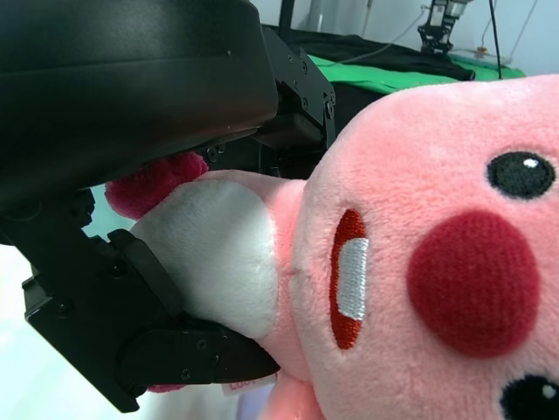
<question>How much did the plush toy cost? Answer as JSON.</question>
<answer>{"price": null, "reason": "can't tell from the photo"}</answer>
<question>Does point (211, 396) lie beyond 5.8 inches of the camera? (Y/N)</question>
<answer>Y</answer>
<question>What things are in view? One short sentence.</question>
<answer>A pink plush toy, a black gripper, black and green cloth, and some equipment in the background are in view.</answer>
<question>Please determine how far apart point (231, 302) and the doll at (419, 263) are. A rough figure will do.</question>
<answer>It's about 2 inches.</answer>
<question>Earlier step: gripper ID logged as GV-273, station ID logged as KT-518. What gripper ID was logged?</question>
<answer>It was GV-273.</answer>
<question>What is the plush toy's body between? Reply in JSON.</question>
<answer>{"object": "plush toy's body", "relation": "between", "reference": "gripper jaws"}</answer>
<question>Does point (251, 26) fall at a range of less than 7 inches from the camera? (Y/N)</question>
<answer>Y</answer>
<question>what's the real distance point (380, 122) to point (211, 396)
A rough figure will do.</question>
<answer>Around 9 inches.</answer>
